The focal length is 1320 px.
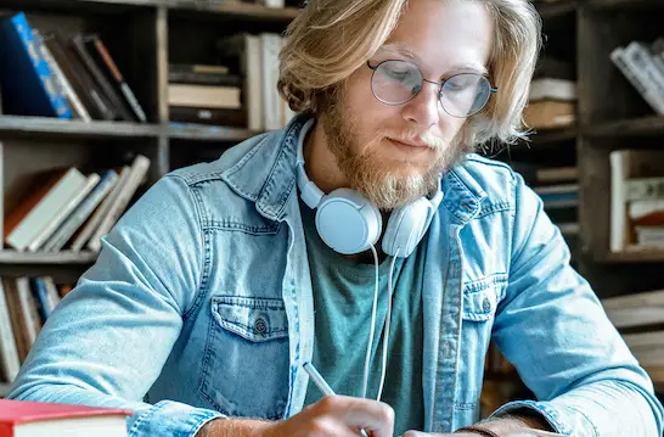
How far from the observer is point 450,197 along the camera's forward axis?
1.96 metres

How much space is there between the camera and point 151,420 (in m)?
1.44

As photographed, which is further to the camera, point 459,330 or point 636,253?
point 636,253

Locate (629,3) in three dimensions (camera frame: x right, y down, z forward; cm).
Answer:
(84, -61, 368)

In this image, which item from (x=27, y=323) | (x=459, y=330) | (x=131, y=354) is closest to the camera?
(x=131, y=354)

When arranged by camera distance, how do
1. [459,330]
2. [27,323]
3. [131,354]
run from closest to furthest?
[131,354], [459,330], [27,323]

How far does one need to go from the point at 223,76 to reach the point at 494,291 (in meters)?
2.10

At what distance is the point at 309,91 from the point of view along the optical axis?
78.0 inches

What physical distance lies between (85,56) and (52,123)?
246 mm

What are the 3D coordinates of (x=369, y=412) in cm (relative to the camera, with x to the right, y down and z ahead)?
(4, 18, 126)

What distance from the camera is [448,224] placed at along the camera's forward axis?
6.35 feet

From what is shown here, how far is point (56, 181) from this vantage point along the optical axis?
3.69 metres

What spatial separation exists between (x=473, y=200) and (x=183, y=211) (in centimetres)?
45

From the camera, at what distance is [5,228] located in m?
3.68

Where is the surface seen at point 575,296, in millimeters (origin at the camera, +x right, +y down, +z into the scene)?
(356, 114, 1916)

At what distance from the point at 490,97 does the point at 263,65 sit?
1.99 m

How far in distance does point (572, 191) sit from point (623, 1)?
1.91ft

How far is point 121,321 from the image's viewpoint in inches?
63.0

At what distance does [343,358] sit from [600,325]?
1.21ft

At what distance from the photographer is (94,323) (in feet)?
5.19

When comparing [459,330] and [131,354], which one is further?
[459,330]

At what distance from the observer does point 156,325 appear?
165 centimetres
